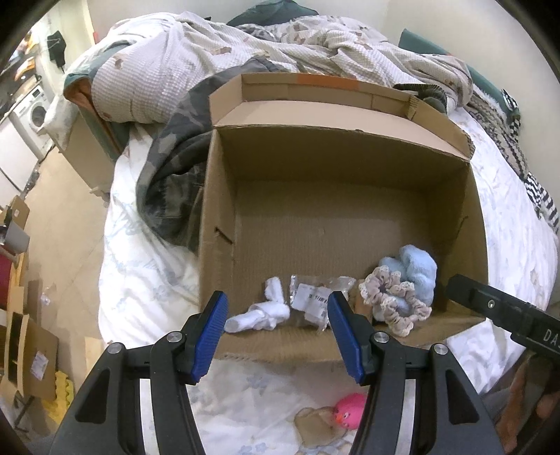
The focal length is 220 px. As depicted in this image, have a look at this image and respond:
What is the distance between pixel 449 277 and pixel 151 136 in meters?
0.567

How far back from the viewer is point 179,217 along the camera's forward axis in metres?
0.234

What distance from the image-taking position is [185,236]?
25.1 cm

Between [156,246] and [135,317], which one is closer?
[135,317]

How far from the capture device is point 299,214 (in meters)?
0.257

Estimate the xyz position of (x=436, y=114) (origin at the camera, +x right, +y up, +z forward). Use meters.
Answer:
(0.235, 0.182, 0.213)

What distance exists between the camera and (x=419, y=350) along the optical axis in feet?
0.216

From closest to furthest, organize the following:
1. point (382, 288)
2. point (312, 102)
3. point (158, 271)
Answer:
point (382, 288) → point (158, 271) → point (312, 102)

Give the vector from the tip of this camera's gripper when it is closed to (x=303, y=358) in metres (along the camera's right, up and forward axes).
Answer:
(0.018, -0.050, 0.004)

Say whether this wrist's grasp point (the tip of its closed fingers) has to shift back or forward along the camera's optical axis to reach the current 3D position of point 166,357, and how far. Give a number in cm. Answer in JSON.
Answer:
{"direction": "back", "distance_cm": 7.0}

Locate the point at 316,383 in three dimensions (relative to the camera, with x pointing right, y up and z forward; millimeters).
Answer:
(42, -159, 195)

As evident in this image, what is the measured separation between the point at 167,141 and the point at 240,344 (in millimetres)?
252

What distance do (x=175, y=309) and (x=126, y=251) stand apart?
12.1cm

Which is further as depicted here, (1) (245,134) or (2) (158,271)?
(2) (158,271)

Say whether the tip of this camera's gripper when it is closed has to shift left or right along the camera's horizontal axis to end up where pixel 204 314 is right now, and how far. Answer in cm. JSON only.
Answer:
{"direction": "left", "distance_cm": 3.3}

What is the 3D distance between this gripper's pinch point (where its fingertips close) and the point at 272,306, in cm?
9.0

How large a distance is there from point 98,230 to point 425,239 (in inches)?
48.63

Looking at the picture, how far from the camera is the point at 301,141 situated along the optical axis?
7.11 inches

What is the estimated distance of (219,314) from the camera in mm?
101

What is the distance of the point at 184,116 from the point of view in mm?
256

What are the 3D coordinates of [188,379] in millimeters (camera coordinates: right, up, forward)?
(-31, -50, 59)

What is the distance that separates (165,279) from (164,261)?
0.026 metres

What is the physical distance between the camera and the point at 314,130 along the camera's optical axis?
0.164 meters

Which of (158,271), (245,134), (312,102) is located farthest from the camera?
(312,102)

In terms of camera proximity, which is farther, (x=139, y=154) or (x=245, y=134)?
(x=139, y=154)

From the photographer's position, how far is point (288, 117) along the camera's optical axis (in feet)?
0.600

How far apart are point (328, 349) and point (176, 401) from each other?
0.135 m
